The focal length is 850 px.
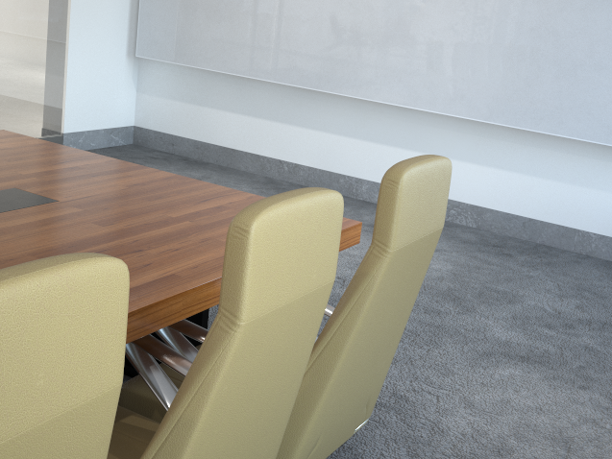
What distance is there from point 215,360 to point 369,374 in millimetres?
1177

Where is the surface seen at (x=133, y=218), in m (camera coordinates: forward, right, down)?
(3.52, -0.70, -0.05)

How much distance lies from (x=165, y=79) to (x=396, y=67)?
9.15 feet

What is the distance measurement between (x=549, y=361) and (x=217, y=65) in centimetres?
485

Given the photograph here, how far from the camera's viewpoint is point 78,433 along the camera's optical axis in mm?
1561

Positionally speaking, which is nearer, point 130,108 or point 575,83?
point 575,83

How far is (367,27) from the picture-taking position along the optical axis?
750 centimetres

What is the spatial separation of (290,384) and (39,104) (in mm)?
6502

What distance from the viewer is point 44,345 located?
1.41 metres

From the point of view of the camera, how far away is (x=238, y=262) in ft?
6.24

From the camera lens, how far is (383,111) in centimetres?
781

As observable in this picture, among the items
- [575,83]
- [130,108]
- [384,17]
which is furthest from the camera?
[130,108]

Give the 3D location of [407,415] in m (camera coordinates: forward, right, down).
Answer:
(4.05, 0.48, 0.87)

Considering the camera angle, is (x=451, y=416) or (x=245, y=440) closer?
(x=245, y=440)

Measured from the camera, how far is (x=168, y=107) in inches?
358

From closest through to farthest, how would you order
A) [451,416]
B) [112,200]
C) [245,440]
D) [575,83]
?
[245,440] → [112,200] → [451,416] → [575,83]

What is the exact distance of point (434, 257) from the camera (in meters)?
6.53

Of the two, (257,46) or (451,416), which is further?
(257,46)

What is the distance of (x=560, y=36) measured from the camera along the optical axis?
21.8ft

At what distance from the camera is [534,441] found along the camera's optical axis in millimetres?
3926

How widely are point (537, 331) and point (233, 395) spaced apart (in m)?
3.57

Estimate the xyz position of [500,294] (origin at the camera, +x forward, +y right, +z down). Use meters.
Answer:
(5.86, 1.34, 0.45)

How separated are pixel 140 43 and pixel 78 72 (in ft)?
2.43
